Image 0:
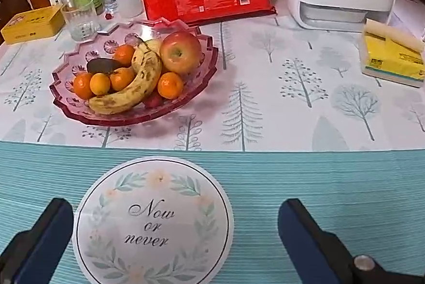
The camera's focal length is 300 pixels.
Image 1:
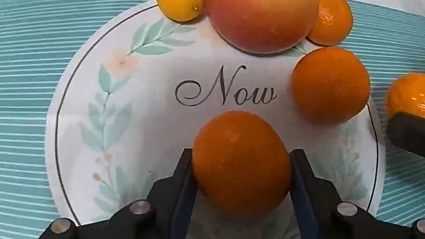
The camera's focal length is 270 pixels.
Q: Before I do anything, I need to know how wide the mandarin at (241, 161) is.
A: approximately 0.038 meters
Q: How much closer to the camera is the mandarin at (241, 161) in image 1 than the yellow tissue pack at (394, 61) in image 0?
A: 0.332 meters
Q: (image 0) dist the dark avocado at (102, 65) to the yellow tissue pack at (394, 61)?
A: approximately 0.529 meters
